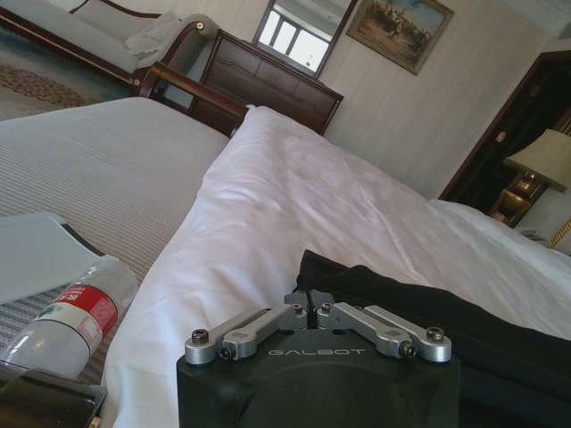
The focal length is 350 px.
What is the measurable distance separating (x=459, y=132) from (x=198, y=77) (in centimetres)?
265.9

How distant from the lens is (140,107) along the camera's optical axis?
4.257 feet

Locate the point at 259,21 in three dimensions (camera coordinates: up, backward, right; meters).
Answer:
(1.792, -3.179, -0.260)

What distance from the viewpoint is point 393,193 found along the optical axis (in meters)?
1.144

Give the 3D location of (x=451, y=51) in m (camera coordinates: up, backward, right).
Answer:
(1.599, -3.330, 1.562)

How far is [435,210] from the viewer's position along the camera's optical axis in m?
1.296

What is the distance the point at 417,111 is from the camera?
3532mm

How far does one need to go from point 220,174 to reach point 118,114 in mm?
577

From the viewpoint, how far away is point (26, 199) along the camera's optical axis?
0.529 m

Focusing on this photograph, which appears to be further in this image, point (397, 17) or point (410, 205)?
point (397, 17)

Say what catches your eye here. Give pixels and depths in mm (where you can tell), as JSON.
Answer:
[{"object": "black cloth", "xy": [427, 312]}, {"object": "plastic bottle", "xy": [66, 325], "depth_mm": 315}]

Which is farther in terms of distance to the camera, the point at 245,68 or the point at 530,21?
the point at 530,21

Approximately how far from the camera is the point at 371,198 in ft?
2.827

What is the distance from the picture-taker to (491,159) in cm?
356.5

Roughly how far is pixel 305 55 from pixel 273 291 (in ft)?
11.060

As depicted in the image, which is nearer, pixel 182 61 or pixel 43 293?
pixel 43 293

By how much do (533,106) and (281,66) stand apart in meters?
2.462

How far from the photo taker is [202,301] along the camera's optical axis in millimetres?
273
